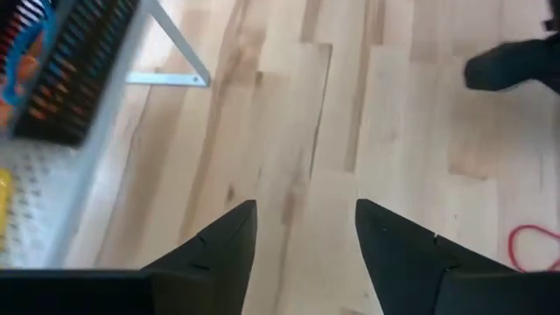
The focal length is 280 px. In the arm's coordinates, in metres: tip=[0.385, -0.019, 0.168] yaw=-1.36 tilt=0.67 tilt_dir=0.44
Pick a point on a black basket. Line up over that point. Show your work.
Black basket: pixel (57, 108)
Going straight down, the gripper lands at: (327, 233)
Offset right in the picture ≈ -0.147 m
Offset up in the picture ≈ 0.065 m
Picture right, in the arm's axes = (cos(yaw), sin(yaw)) = (cos(-1.36), sin(-1.36)) = (0.209, -0.978)
Picture up, in the arm's axes = (-sin(yaw), cos(yaw)) = (0.978, 0.209)
Move = offset right × picture right + offset up × picture up = -0.147 × (0.209, -0.978) + 0.065 × (0.978, 0.209) = (0.033, 0.157) m
New position = tip + move = (0.385, -0.019) + (0.033, 0.157) = (0.418, 0.138) m
Length of the move = √(0.033² + 0.157²) = 0.160 m
Lined up before moving (within 0.02 m)? 0.160 ≥ 0.02, so no
